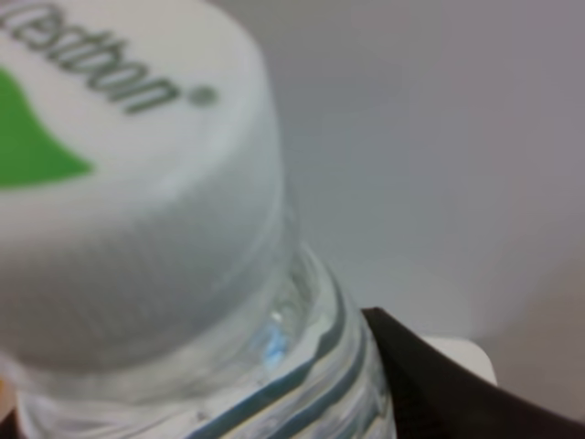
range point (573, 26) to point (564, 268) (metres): 0.21
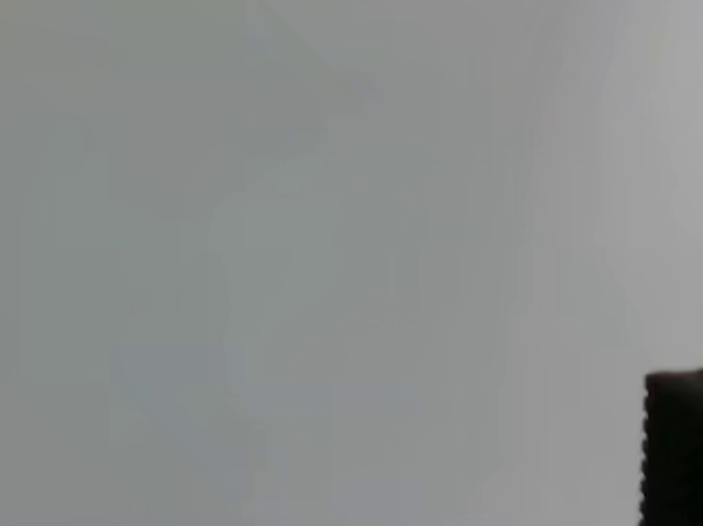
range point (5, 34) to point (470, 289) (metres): 0.21
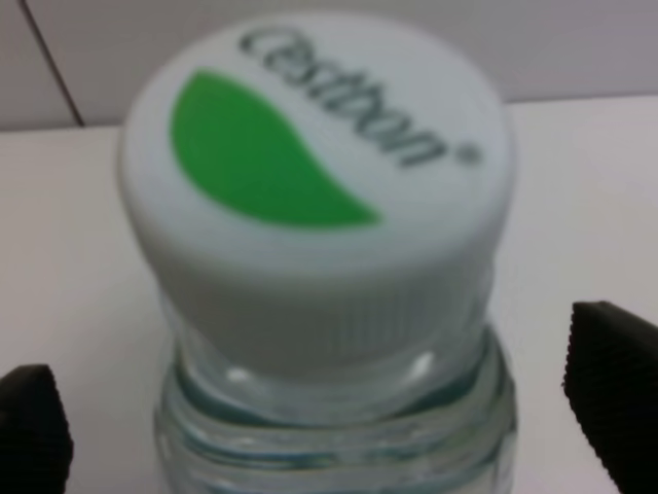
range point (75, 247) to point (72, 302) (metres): 0.03
